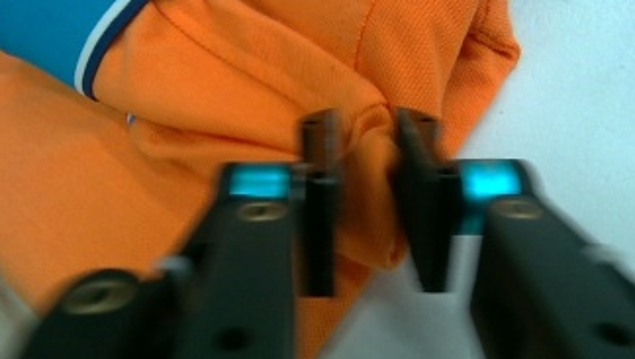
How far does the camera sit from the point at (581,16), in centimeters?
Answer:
I'd estimate 13.2 cm.
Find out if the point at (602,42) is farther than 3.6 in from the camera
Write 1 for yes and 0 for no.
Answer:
1
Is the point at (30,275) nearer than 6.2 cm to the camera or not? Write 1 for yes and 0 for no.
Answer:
0
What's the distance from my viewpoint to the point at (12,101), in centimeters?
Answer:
18.7 cm from the camera.
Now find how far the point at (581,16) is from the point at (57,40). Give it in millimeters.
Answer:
Looks like 183 mm.
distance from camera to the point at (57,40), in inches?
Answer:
That's 6.2 in.
